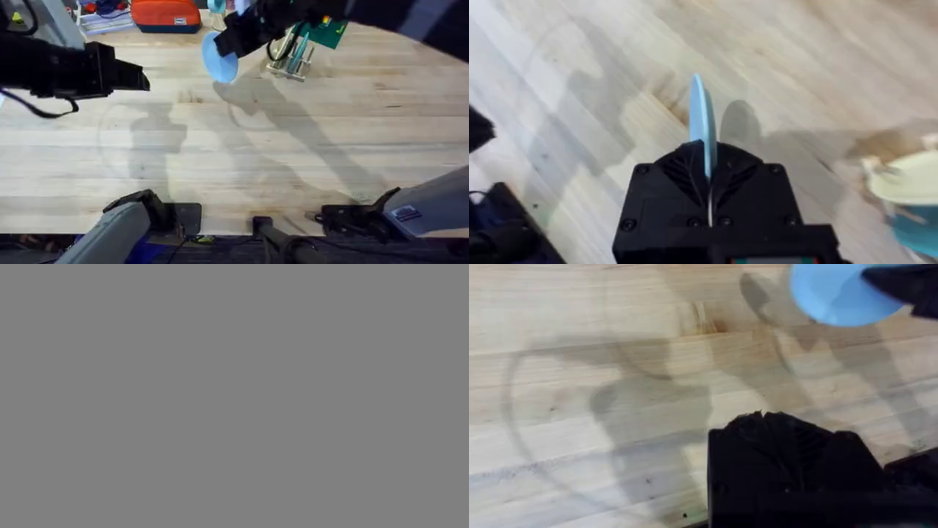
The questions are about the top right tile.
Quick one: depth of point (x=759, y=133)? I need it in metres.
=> 0.365 metres.
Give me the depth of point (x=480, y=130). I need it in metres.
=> 0.263 metres.
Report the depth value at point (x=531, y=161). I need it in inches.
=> 17.7 inches.
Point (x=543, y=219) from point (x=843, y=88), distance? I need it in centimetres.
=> 49.4 centimetres.
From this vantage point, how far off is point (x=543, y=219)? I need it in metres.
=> 0.438 metres.
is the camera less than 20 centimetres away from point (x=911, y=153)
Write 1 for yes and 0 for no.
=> 0
